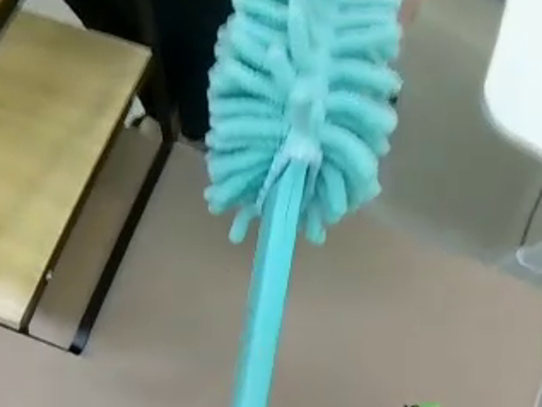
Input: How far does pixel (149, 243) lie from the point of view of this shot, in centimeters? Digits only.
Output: 52.5
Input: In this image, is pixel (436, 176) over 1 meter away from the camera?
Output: yep
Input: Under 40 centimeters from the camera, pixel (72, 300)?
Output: nope
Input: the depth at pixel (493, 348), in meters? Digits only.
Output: 0.499
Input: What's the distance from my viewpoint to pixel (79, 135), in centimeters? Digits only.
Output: 37.8
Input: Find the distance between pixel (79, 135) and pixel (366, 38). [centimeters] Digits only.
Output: 23.2
